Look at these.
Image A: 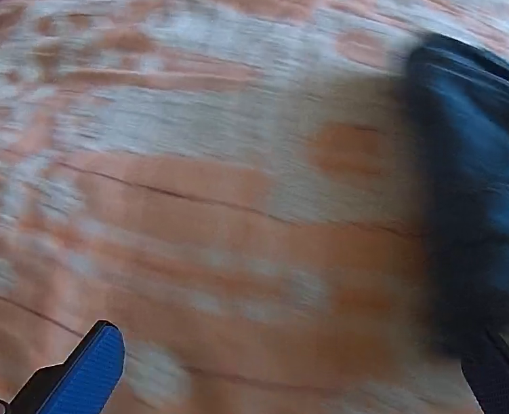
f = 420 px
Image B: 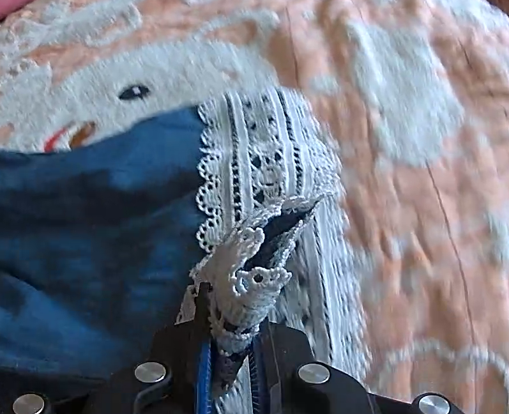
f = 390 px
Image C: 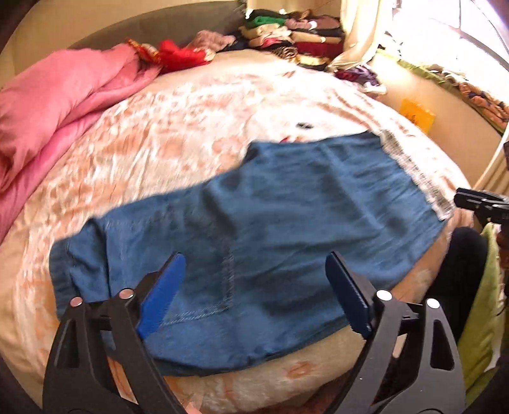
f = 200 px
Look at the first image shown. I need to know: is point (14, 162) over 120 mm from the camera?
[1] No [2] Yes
2
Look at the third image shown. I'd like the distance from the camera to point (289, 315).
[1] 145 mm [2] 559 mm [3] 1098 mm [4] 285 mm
1
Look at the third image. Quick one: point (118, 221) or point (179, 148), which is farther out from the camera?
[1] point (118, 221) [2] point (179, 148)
2
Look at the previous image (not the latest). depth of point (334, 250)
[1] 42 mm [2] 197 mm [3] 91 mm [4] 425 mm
2
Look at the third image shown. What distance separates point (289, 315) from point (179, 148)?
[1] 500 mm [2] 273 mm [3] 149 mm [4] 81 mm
2
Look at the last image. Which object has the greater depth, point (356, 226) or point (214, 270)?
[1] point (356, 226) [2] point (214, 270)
1
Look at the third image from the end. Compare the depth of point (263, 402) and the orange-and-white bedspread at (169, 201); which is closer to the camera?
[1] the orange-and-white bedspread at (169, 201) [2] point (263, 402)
2
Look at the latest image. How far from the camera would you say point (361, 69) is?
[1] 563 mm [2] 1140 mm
2
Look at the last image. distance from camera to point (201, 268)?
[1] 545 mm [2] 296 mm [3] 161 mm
3
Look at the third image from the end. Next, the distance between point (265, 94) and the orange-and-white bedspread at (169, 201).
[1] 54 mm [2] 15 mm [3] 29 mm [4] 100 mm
4
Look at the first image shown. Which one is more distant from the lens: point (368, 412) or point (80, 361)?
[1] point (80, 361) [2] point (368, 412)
2
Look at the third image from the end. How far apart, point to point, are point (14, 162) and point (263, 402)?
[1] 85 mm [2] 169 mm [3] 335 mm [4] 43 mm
2
